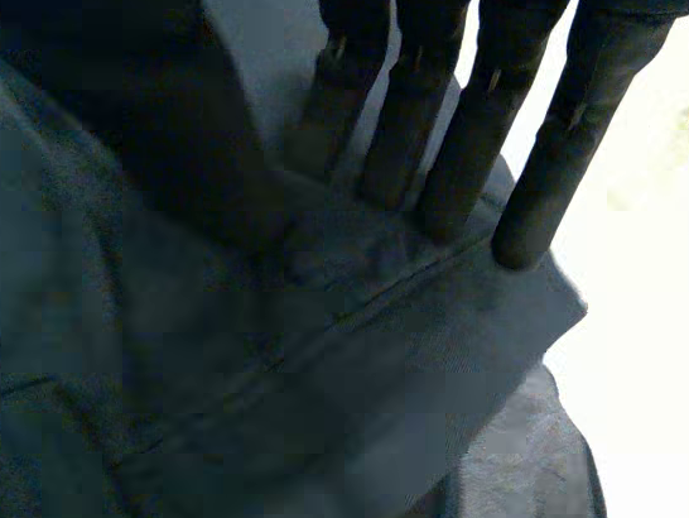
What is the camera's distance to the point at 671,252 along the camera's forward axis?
51.8 centimetres

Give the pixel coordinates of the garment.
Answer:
(278, 387)

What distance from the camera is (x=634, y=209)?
0.55m

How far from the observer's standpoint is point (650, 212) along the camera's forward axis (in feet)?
1.75

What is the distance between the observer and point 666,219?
0.52 m

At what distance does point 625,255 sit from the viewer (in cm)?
55.0

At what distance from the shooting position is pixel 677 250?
20.29 inches

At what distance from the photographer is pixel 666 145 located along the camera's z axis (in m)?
0.52

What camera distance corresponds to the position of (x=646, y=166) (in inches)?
21.07
